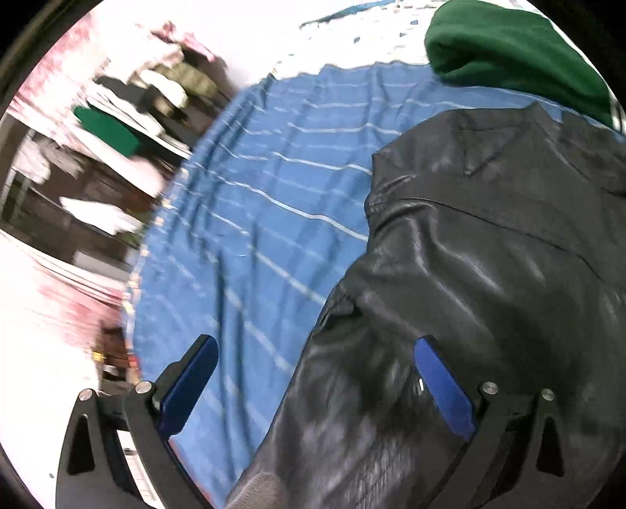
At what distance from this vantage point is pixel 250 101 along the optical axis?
486 mm

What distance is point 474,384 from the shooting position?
0.061 metres

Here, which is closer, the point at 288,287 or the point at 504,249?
the point at 504,249

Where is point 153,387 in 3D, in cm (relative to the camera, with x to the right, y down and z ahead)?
(-5.4, 4.1, 6.0)

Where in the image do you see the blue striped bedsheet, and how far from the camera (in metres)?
(266, 203), 0.305 metres

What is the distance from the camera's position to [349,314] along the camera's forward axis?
0.159 m

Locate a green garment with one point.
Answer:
(508, 50)

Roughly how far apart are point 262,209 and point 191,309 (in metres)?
0.169

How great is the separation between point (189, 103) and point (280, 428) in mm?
1621

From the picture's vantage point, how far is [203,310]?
28.3cm

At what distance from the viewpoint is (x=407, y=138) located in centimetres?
18.5

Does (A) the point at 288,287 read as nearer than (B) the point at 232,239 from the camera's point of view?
Yes

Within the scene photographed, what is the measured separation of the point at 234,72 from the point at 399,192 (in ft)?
5.677

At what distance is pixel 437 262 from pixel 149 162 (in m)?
1.513

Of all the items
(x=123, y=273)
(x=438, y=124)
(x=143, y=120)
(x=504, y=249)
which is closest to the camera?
(x=504, y=249)

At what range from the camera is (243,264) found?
283 millimetres

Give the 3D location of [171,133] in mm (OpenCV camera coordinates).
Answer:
(-827, -762, 1060)

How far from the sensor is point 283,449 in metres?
0.125

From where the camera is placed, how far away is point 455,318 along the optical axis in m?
0.113
